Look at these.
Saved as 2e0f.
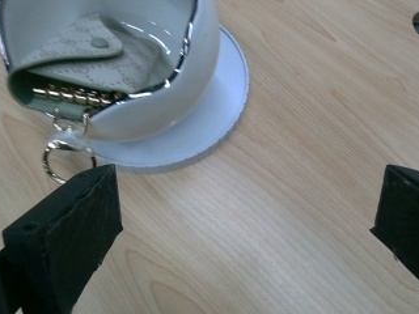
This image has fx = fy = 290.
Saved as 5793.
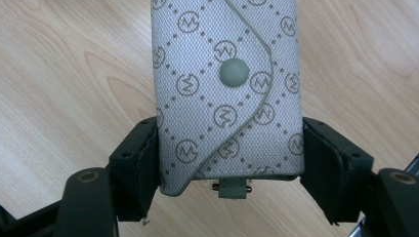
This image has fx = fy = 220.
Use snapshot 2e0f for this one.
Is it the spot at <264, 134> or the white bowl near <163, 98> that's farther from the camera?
The spot at <264, 134>
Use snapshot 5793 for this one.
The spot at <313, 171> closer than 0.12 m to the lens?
Yes
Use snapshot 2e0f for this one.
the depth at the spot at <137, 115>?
Around 0.155 m
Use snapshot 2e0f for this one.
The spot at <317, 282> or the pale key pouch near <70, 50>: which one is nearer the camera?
The pale key pouch near <70, 50>
